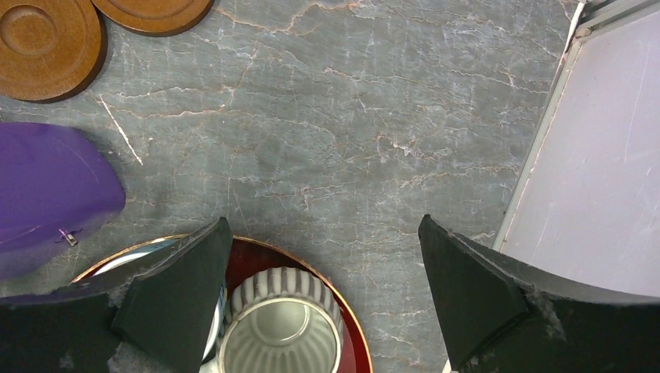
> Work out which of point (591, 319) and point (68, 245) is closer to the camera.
point (591, 319)
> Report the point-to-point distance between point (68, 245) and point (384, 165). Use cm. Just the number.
27.7
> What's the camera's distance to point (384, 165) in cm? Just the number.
33.0
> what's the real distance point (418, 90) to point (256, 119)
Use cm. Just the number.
16.0
